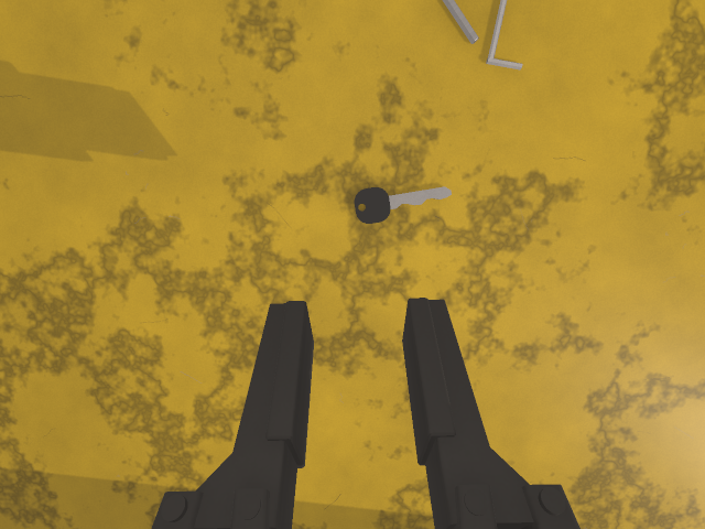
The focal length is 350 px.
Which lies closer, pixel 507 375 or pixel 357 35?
pixel 357 35

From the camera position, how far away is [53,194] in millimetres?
195

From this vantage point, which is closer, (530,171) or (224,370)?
(530,171)

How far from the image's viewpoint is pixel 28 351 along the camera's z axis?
21.0cm

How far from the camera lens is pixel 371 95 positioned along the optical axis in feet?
0.602

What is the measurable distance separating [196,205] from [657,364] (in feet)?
0.918

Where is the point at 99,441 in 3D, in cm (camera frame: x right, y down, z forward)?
(-15.8, 11.1, 21.9)

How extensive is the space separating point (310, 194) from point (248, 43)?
82 mm

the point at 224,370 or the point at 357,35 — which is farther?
the point at 224,370

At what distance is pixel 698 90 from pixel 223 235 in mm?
263

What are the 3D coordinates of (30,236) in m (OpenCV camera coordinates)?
(-0.183, -0.016, 0.199)

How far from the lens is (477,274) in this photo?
0.648 ft

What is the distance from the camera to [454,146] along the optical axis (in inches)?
7.35

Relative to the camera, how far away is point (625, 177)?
188 millimetres

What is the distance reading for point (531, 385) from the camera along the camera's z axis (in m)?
0.207

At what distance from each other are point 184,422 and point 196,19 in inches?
8.96

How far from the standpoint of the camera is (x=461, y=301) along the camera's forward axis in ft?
0.657

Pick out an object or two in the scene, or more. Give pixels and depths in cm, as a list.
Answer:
- hex key (495, 42): 17.6 cm
